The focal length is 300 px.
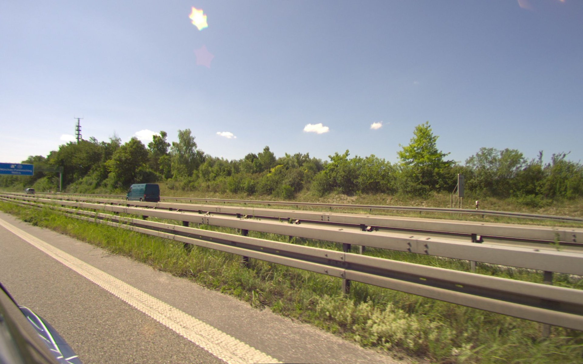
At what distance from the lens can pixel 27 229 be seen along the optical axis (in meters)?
10.6

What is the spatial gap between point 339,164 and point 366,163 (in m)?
3.12

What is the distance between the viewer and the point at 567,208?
22142 millimetres

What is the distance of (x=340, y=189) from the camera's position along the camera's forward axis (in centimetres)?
3631

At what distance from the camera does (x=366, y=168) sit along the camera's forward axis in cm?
3476

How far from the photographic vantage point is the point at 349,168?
1402 inches

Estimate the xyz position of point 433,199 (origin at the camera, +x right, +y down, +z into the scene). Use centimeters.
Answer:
(1393, 167, 2876)

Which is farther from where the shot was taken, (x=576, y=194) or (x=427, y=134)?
(x=427, y=134)

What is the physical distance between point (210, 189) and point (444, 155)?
38.9 meters

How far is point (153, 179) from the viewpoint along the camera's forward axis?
70.9m

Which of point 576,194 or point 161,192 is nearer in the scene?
point 576,194

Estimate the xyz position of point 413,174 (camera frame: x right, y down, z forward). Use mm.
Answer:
(13081, -637, 31343)

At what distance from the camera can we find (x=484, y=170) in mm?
25747

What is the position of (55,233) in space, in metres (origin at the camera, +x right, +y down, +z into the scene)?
(-7.26, 1.59, 9.49)

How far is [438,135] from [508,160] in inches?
263

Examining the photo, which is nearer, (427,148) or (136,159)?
(427,148)

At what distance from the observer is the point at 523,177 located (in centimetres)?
2525

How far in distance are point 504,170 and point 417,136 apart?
9.40 m

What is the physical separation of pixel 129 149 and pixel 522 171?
7087 cm

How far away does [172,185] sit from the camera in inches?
2454

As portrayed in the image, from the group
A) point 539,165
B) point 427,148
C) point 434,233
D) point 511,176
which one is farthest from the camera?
point 427,148

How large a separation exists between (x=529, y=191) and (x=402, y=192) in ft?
33.7

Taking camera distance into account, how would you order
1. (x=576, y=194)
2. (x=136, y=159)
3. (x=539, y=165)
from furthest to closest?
(x=136, y=159), (x=539, y=165), (x=576, y=194)
